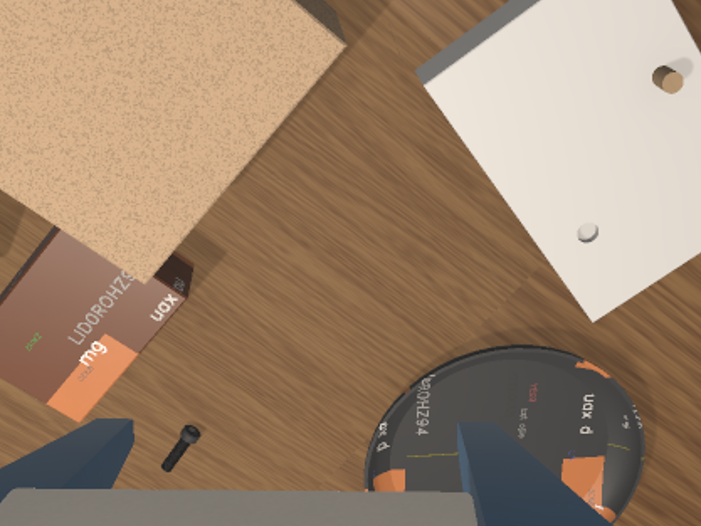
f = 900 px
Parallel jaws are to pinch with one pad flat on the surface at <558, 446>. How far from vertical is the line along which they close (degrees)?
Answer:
0 degrees
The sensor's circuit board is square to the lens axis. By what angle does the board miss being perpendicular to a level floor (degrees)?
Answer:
64 degrees
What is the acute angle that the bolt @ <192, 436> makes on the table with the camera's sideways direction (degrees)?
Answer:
56 degrees
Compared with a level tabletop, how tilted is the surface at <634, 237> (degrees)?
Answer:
0 degrees
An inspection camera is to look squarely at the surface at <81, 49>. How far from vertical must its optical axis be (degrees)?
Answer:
0 degrees
